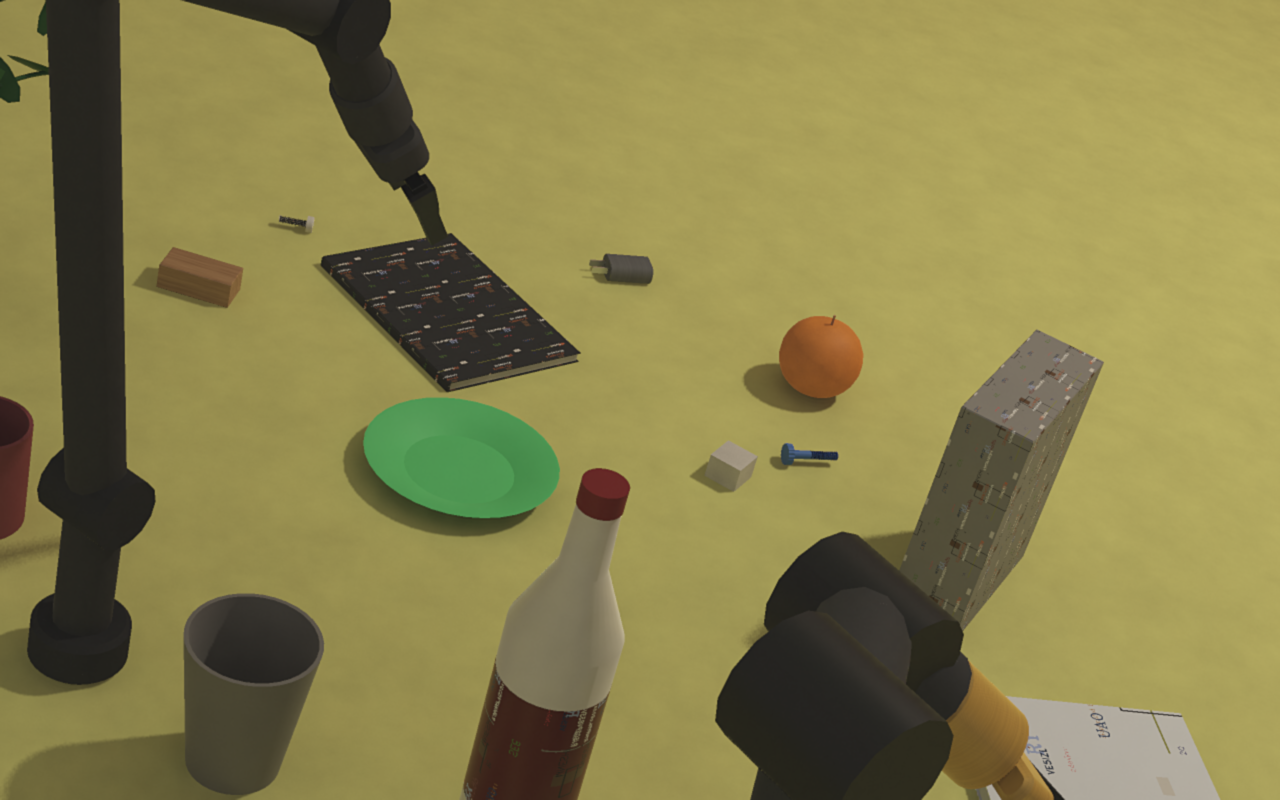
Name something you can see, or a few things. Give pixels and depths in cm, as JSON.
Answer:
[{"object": "bolt", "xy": [299, 222], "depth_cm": 206.8}, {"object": "plate", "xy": [461, 457], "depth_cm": 182.9}]

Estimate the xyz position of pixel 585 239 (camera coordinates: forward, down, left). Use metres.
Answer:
(2.185, -0.159, 0.054)

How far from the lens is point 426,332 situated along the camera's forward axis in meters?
1.96

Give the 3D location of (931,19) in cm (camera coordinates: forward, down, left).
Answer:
(286.9, -49.3, -37.8)

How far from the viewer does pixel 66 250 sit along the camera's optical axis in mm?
1310

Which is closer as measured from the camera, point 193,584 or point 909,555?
point 193,584

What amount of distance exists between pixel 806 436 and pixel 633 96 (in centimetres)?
63.7

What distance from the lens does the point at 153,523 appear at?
65.94 inches

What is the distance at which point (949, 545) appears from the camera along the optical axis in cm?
174.0

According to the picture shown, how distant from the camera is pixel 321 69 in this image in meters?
2.35

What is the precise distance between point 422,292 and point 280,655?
59.9 cm

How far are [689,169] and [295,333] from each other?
58.8cm

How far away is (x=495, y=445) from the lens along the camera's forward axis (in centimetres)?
185.2

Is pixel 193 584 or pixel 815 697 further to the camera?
pixel 193 584

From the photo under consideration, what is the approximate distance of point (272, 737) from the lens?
4.715 ft

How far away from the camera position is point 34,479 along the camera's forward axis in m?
1.69

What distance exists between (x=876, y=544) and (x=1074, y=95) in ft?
3.57

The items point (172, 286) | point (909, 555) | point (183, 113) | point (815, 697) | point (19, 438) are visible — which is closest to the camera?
point (815, 697)
